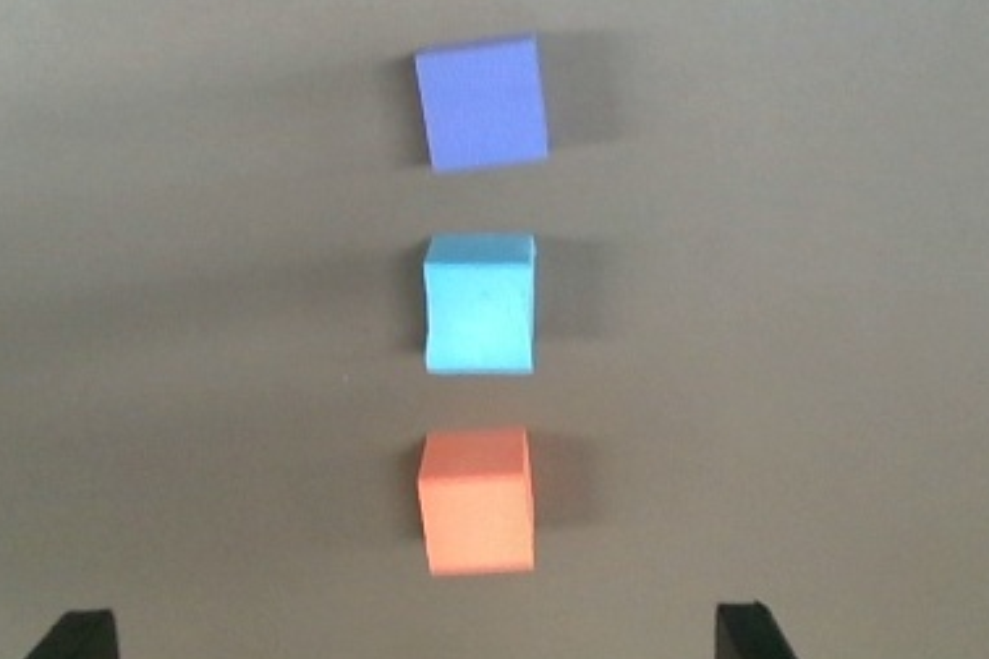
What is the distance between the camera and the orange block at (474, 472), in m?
About 0.589m
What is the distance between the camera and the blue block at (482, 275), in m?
About 0.552m
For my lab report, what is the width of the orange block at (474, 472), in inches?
About 2.5in
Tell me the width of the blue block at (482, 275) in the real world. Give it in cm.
About 5.8cm
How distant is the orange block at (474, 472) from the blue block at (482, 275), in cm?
About 12.1cm
